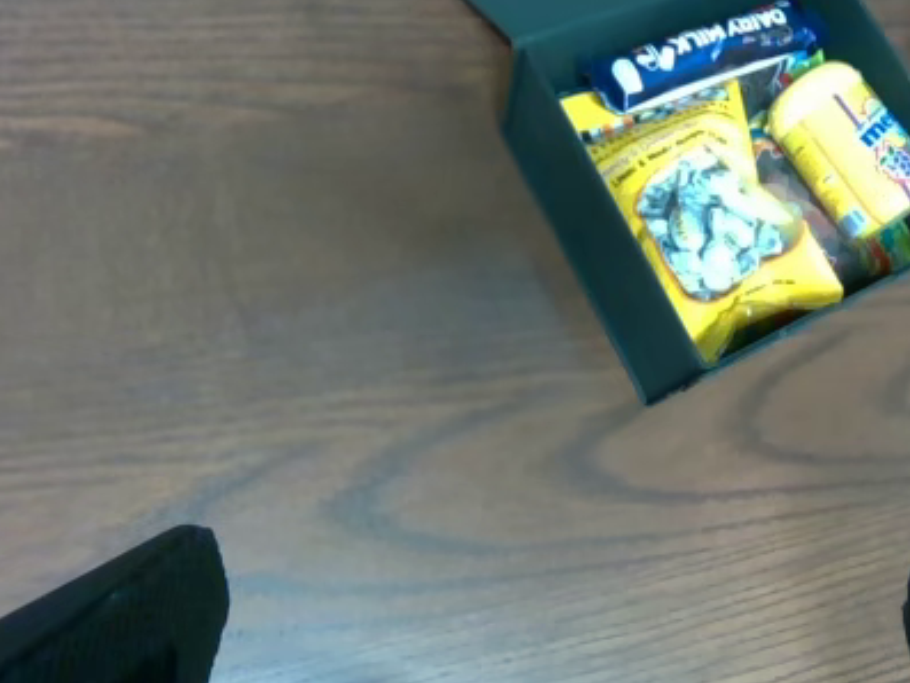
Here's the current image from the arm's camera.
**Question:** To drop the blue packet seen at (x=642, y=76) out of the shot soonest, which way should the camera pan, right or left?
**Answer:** Left.

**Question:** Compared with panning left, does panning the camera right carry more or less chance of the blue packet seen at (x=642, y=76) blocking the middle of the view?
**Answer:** More.

